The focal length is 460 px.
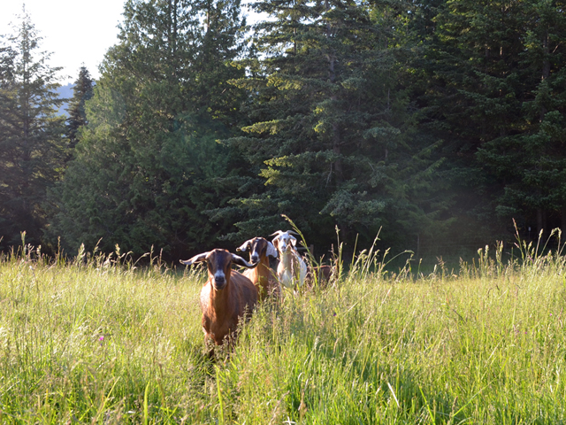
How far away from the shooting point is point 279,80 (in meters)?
17.1

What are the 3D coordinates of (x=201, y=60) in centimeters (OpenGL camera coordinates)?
(-412, 765, -2313)

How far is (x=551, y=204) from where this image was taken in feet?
62.5

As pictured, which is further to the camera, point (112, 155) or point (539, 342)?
point (112, 155)

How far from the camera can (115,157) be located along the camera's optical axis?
23.0 meters

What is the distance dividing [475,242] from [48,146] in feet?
86.7

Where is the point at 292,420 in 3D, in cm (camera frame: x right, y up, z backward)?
(6, -130, -288)

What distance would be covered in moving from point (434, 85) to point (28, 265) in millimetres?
21369

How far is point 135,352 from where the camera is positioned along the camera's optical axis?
3568 millimetres

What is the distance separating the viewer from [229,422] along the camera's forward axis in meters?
2.96

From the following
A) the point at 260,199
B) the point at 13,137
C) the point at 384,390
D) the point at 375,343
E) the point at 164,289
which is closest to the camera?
the point at 384,390

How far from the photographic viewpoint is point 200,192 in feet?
70.0

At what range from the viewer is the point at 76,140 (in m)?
33.9

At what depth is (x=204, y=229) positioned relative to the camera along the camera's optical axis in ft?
69.6

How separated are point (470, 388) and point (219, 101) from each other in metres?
21.5

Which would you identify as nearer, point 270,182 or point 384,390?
point 384,390

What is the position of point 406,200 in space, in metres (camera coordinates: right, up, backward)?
(4.95, 0.48, -18.30)

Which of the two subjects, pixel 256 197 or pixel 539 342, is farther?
pixel 256 197

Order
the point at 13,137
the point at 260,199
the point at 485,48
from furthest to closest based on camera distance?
the point at 13,137 > the point at 485,48 > the point at 260,199

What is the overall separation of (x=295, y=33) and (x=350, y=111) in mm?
4019

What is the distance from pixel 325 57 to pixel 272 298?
50.2 feet

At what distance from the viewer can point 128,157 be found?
2193 centimetres

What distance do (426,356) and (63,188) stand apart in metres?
23.9
